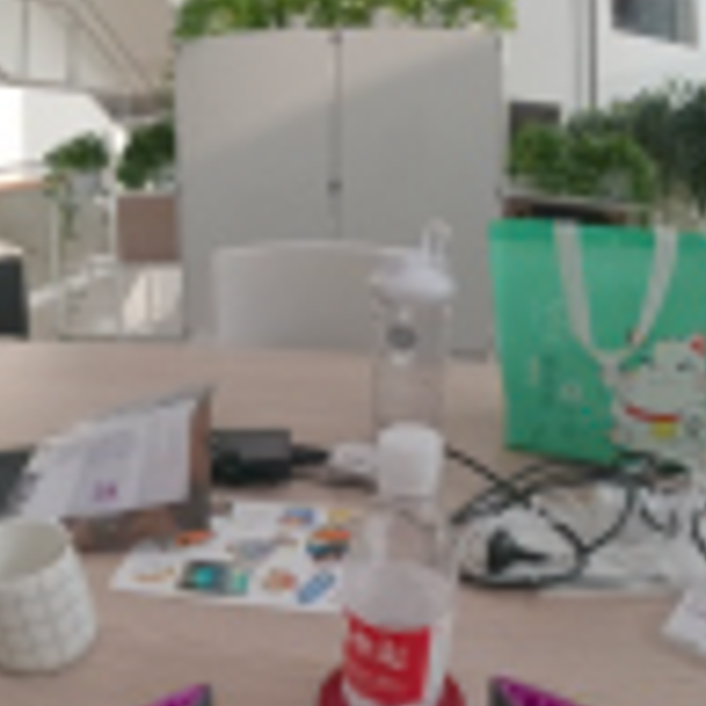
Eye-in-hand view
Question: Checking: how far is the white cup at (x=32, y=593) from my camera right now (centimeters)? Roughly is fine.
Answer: 33 centimeters

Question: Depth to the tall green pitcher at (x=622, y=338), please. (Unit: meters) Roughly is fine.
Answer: 0.59 meters

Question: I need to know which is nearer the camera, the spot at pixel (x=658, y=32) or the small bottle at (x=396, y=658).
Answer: The small bottle at (x=396, y=658)

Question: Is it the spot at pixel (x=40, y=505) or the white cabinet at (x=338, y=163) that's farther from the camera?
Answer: The white cabinet at (x=338, y=163)

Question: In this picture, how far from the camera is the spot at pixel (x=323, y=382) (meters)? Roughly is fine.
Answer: 0.90 meters

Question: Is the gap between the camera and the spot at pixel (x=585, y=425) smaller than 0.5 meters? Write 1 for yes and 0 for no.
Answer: 0

